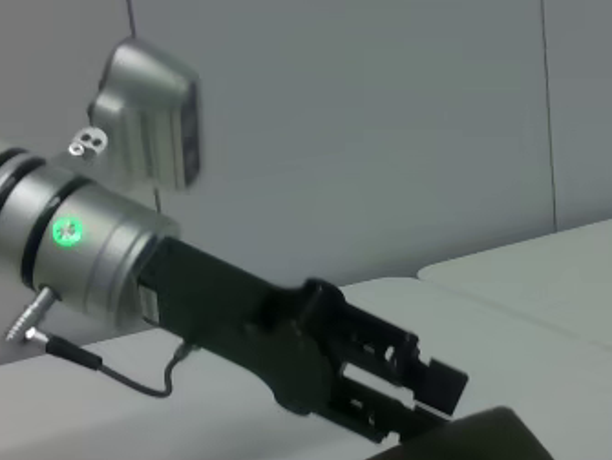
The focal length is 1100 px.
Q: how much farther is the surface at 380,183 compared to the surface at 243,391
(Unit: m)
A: Approx. 0.244 meters
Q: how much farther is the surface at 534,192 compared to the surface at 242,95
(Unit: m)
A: Approx. 0.147 meters
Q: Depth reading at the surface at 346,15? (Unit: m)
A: Approx. 0.936 meters
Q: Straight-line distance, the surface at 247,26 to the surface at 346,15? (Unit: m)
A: Approx. 0.091 meters
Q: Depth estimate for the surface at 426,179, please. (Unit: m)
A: Approx. 1.000 meters
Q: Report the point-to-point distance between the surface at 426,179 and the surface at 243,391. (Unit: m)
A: Approx. 0.340 meters
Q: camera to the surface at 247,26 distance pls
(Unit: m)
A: Approx. 0.901 meters
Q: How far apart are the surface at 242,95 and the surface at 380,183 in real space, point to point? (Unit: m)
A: Approx. 0.155 meters
